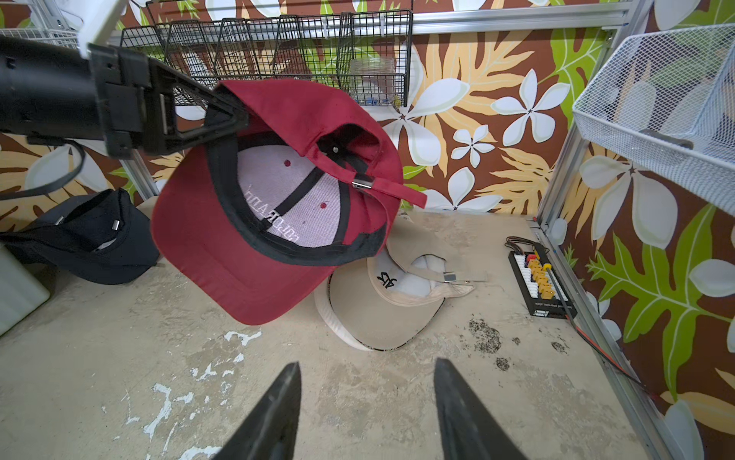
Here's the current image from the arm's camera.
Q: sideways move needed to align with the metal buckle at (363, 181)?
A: 4mm left
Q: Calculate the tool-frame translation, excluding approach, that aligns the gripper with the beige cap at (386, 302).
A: 32mm right; 208mm down
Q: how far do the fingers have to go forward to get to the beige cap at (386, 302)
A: 275mm
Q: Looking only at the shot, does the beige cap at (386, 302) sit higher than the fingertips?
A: yes
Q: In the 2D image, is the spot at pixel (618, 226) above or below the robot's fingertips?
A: above
